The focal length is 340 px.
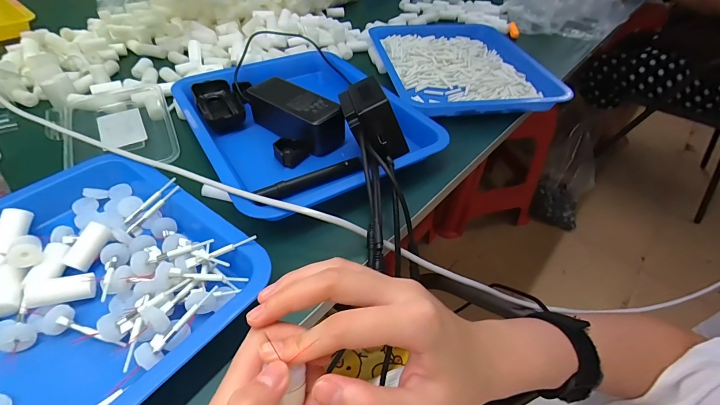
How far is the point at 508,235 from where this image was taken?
4.344 ft

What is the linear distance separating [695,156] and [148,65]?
2312 mm

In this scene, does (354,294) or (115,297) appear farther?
(115,297)

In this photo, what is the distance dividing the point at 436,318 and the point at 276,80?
1.326 ft

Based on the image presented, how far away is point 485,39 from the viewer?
677 mm

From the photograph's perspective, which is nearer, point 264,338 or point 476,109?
point 264,338

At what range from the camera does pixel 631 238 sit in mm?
1298

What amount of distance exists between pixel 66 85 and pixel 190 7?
29.5 centimetres

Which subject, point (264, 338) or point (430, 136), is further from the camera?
point (430, 136)

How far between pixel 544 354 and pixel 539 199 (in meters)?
1.248

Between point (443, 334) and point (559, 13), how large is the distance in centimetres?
85.2

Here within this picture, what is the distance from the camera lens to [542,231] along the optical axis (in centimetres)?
133.8

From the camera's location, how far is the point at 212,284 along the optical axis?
27.4cm

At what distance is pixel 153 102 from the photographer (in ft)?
1.587

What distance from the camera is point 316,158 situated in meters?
0.424

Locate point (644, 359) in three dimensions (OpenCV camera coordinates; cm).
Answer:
(22.9, 12.6, 27.6)

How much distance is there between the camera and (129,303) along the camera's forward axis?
0.882 feet

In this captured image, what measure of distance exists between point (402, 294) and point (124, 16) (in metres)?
0.794

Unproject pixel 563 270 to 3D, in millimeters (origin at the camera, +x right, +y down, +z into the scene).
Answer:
(756, 251, 1277)

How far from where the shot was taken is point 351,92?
0.389 meters

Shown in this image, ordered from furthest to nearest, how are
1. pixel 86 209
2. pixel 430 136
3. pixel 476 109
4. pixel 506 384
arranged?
1. pixel 476 109
2. pixel 430 136
3. pixel 86 209
4. pixel 506 384

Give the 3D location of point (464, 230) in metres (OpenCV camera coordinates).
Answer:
(0.398, 0.107, 1.313)

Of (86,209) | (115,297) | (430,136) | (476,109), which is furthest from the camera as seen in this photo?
(476,109)
